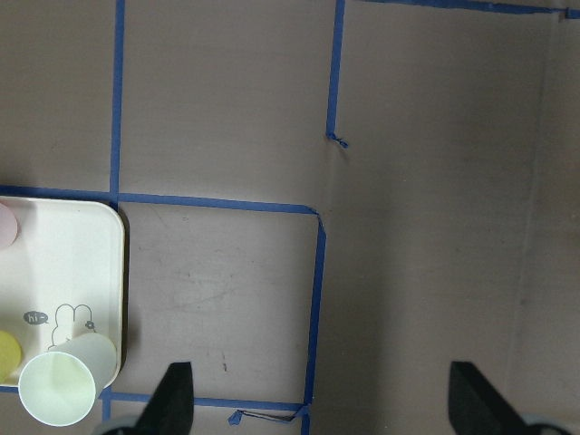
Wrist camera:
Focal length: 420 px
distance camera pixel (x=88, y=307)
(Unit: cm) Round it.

Estimated at 48 cm.

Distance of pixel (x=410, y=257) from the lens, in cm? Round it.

Roughly 49 cm from the viewpoint.

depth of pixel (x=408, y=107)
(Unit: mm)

Roughly 473 mm from the viewpoint.

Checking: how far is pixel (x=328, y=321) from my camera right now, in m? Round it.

It's 0.49 m away.

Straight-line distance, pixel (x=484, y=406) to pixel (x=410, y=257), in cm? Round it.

I'd say 38 cm.

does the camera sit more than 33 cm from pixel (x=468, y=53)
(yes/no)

yes

